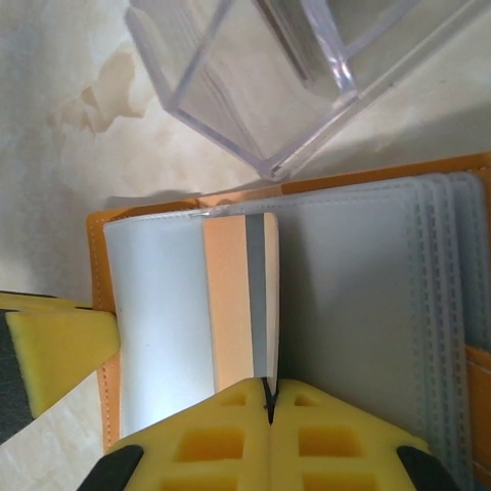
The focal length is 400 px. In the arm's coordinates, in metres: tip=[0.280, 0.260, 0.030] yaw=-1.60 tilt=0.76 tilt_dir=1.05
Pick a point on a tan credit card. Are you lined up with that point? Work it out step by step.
Tan credit card: at (234, 308)
Where the gripper would land if it went straight down: (322, 371)
Offset right in the picture ≈ -0.019 m
Offset up in the picture ≈ 0.017 m
Picture right, in the arm's axes = (cos(yaw), sin(yaw)) = (cos(-1.60), sin(-1.60)) = (-0.029, -1.000)
Picture up, in the arm's axes = (-sin(yaw), cos(yaw)) = (1.000, -0.029)
Move = offset right × picture right + offset up × picture up = -0.019 × (-0.029, -1.000) + 0.017 × (1.000, -0.029) = (0.018, 0.019) m
New position = tip + move = (0.280, 0.260) + (0.018, 0.019) = (0.298, 0.279) m
Length of the move = √(0.018² + 0.019²) = 0.026 m
Lined up (within 0.02 m)? 0.026 ≥ 0.02, so no
